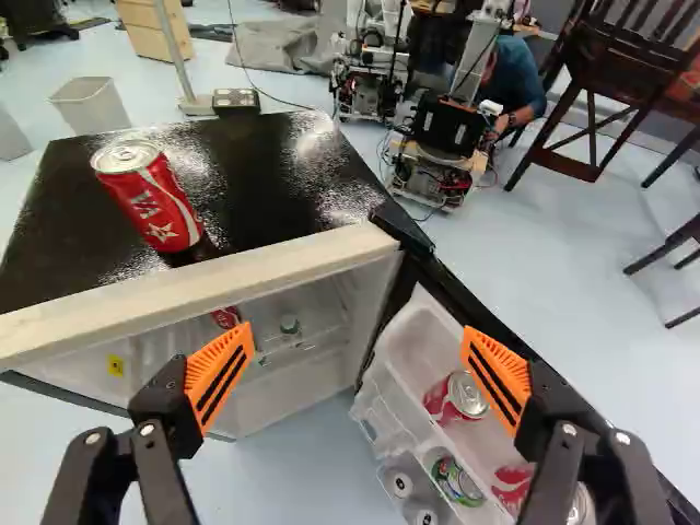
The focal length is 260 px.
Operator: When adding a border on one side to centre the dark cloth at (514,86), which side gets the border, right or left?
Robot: right
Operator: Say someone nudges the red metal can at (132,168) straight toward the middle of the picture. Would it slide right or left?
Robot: right
